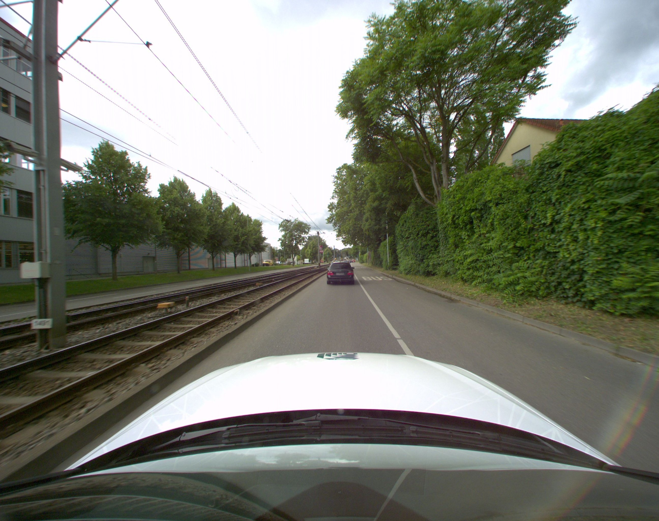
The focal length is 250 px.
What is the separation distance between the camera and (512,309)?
6.45 metres

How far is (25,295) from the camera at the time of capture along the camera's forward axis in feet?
51.3

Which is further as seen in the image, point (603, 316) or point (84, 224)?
point (84, 224)

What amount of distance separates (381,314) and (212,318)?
15.1 ft

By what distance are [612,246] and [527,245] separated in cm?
234

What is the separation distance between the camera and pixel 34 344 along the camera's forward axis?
16.0 feet

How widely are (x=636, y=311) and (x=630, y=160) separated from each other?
284cm

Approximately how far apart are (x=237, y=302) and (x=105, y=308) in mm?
4227

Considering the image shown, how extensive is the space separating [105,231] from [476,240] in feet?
91.6

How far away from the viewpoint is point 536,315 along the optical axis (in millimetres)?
5691

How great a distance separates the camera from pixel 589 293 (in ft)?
17.5

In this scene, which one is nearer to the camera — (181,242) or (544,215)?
(544,215)

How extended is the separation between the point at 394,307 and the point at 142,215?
2444cm

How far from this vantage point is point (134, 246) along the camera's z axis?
25.4 m

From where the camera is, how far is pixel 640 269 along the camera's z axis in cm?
469

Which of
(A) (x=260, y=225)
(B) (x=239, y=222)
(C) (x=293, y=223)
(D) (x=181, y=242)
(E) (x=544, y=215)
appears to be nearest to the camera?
(E) (x=544, y=215)

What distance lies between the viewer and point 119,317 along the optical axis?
23.2 ft

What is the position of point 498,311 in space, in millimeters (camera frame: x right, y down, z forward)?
(4622, 1447, 6939)

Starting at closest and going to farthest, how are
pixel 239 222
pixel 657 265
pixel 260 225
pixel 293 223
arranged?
pixel 657 265 < pixel 239 222 < pixel 260 225 < pixel 293 223

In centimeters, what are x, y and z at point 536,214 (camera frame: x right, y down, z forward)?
(539, -117, 656)

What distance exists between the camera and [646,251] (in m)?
4.67

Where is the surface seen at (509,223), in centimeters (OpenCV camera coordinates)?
(531, -105, 746)

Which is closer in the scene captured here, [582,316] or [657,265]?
[657,265]
